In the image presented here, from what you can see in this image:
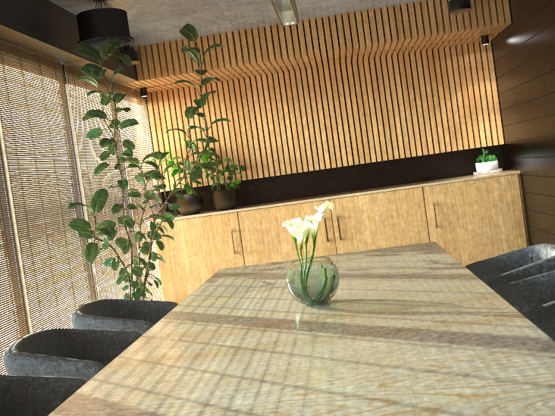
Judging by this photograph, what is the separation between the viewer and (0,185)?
5391mm

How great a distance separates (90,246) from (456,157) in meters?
5.30

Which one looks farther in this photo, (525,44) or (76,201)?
(525,44)

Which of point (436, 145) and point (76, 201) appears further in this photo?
point (436, 145)

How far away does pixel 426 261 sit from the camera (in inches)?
180

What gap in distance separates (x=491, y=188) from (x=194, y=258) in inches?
158

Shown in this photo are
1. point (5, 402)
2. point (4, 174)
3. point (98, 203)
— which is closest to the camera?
point (5, 402)

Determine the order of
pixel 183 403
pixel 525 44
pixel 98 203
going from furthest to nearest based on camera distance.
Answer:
pixel 525 44
pixel 98 203
pixel 183 403

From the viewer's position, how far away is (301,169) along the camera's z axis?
9447 mm

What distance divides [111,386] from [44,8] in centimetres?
431

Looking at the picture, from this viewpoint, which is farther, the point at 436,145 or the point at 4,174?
the point at 436,145

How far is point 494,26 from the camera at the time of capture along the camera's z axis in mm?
7984

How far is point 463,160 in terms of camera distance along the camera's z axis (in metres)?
9.42

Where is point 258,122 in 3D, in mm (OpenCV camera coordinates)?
(-262, -1210, 9466)

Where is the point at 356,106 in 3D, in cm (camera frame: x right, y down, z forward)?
(110, -142, 932)

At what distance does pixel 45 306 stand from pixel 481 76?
640 cm

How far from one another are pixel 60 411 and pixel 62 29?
4.67 metres

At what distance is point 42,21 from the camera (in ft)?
19.2

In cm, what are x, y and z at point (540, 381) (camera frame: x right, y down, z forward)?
(80, 53, 204)

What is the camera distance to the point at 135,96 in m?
9.11

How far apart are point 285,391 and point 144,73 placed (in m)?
6.77

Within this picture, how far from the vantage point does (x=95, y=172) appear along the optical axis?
258 inches

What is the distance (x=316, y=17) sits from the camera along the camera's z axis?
8143 mm
